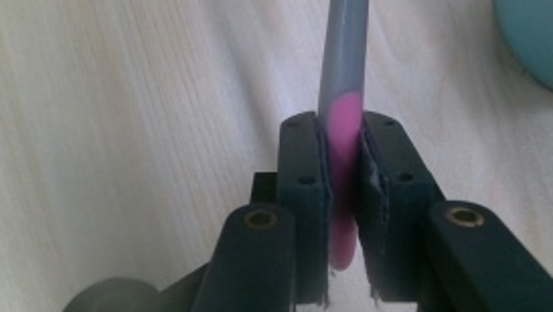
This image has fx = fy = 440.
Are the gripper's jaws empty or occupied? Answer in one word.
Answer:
Occupied
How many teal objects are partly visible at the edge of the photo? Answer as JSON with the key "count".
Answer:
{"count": 1}
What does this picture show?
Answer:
A dark robot gripper holds a slim grey and pink object above a pale wood-grain surface, with part of a teal object at the top right.
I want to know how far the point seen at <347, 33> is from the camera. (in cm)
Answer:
approx. 7.7 centimetres
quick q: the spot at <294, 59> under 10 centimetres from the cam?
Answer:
no
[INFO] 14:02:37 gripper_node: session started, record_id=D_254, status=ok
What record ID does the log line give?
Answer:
The record ID in the log line is D_254.
